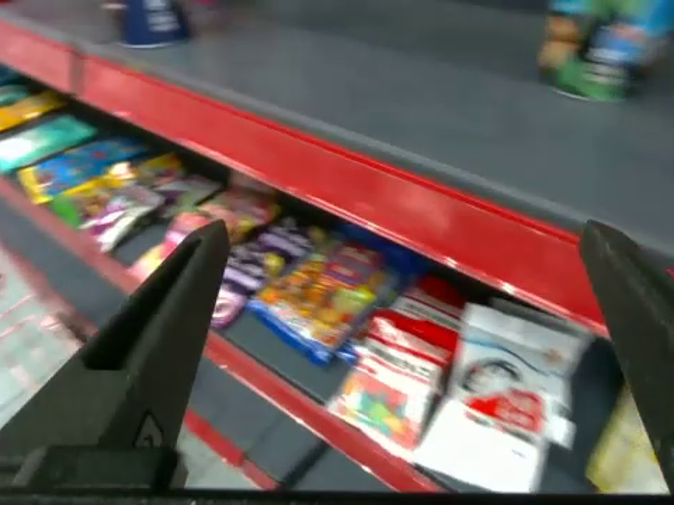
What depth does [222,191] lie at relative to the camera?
97.4cm

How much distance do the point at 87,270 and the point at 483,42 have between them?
1.254 metres

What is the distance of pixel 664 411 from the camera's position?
0.278ft

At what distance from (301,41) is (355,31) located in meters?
0.055

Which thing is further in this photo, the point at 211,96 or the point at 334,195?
the point at 211,96

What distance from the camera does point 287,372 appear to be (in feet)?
2.117

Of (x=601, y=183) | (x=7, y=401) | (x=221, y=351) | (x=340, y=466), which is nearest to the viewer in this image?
(x=601, y=183)

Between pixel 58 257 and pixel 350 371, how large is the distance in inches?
43.75

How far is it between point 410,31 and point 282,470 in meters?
0.868

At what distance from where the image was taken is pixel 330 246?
77.1cm

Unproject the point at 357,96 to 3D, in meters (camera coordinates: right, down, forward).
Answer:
(0.015, -0.108, 0.317)

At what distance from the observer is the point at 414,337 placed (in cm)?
61.4

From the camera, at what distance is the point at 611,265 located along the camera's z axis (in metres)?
0.107

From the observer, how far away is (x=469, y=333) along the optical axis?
605 millimetres

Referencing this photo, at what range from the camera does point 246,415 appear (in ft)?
3.444

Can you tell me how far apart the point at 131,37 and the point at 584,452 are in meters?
0.647

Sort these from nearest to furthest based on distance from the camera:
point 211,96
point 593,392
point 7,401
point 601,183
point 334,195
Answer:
point 601,183, point 334,195, point 211,96, point 593,392, point 7,401

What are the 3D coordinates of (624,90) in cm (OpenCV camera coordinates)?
(19.0, -10.7, 29.2)

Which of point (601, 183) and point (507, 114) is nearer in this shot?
point (601, 183)

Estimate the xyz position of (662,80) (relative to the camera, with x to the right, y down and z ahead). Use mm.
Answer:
(239, -127, 323)

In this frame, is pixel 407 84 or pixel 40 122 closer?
pixel 407 84

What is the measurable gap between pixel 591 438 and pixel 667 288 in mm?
561

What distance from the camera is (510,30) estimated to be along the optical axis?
0.417m
